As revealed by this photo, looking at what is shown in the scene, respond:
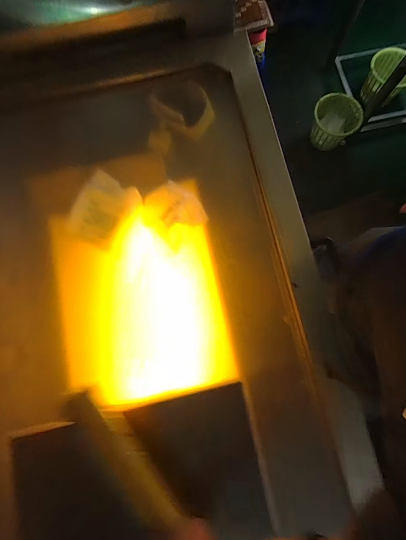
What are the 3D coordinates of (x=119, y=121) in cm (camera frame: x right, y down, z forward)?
(-25.5, -46.5, 85.6)

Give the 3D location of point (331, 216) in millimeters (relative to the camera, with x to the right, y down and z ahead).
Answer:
(626, -266, 1308)

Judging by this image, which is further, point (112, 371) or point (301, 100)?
point (301, 100)

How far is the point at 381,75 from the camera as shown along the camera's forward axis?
146.0cm

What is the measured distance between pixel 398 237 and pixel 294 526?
0.639 m

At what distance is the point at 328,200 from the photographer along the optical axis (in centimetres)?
130.0

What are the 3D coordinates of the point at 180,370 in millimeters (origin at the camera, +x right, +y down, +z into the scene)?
(-60, 279, 855)

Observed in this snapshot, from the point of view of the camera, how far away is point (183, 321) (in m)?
0.898

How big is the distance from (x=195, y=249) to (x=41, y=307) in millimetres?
452

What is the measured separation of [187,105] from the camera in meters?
0.814

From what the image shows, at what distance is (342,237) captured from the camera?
4.255 ft

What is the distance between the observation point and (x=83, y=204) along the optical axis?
0.819 metres

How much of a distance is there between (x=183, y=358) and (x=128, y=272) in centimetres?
30.0

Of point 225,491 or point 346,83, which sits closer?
point 225,491

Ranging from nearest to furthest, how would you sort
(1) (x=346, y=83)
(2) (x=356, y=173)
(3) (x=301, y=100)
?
(2) (x=356, y=173), (1) (x=346, y=83), (3) (x=301, y=100)

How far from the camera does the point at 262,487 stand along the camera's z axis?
66.3 centimetres

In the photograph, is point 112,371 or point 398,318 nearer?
point 398,318

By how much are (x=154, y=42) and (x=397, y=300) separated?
860 millimetres

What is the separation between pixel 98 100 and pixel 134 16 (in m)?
0.233

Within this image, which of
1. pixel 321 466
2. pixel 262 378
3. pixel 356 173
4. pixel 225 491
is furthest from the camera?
pixel 356 173

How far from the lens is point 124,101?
79.3cm

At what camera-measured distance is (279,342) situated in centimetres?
86.5

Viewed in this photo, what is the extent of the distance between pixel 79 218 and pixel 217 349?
55.3cm
